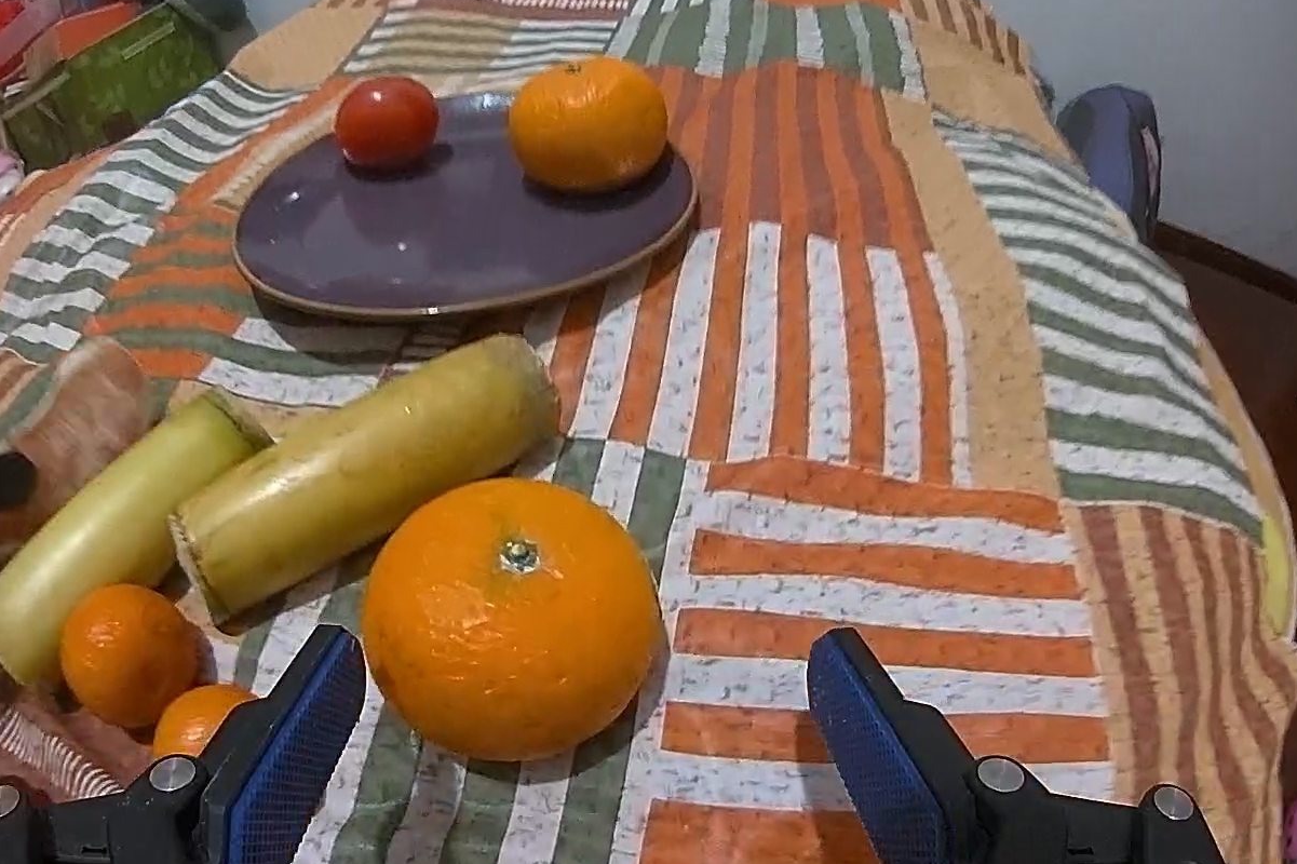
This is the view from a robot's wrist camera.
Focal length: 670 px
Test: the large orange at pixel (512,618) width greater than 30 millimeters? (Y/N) Y
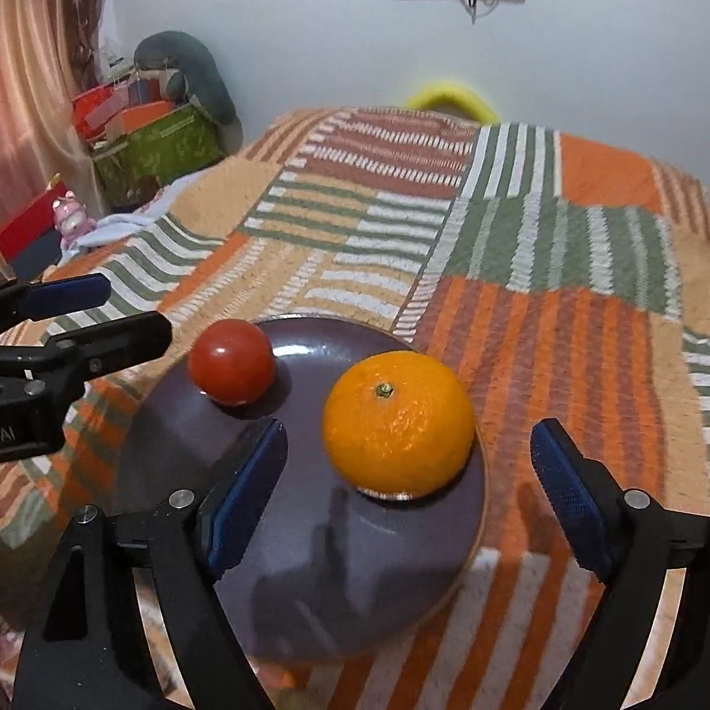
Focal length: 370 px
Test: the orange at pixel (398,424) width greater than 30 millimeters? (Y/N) Y
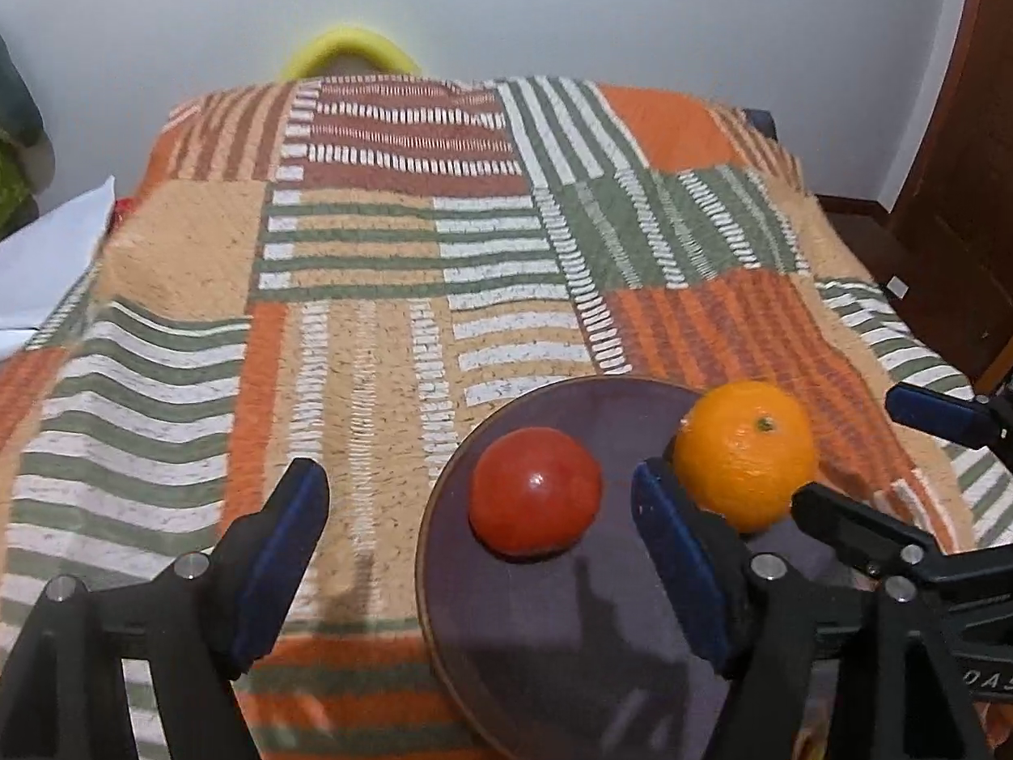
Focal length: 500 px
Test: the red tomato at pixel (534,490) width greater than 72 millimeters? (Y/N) N
